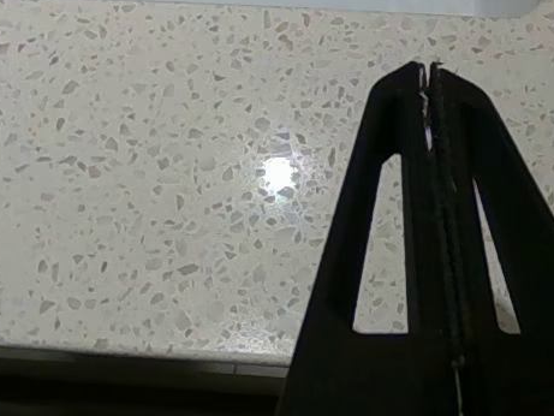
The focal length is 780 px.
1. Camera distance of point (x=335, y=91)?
9in
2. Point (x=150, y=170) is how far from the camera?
9in
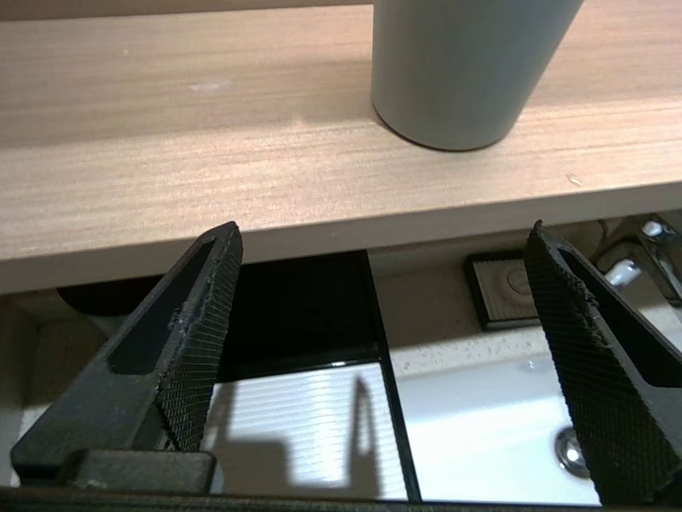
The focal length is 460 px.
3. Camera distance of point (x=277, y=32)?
9in
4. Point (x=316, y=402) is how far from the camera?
13in
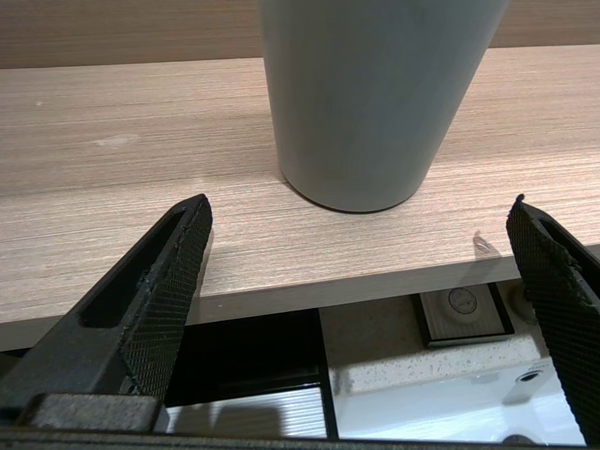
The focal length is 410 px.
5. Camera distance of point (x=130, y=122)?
7in
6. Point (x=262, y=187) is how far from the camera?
6in
